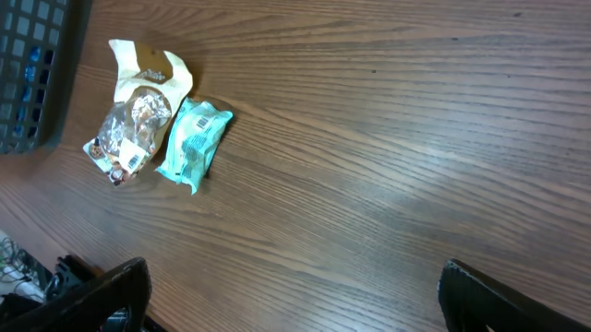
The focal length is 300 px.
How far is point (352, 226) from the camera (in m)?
0.34
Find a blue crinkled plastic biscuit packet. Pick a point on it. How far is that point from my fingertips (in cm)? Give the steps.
Where the fingertips would meet: at (292, 274), depth ≈ 9.5 cm
Blue crinkled plastic biscuit packet: at (199, 124), depth ≈ 39.9 cm
Forward = object depth - fingertip depth = 39.9 - 9.5 = 30.4 cm
Right of the fingertips ≈ -12.3 cm
Down from the fingertips ≈ -8.9 cm
Distance = √(forward² + right² + down²) = √(30.4² + (-12.3)² + (-8.9)²) = 34.0 cm
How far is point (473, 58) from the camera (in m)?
0.29
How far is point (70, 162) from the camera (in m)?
0.59
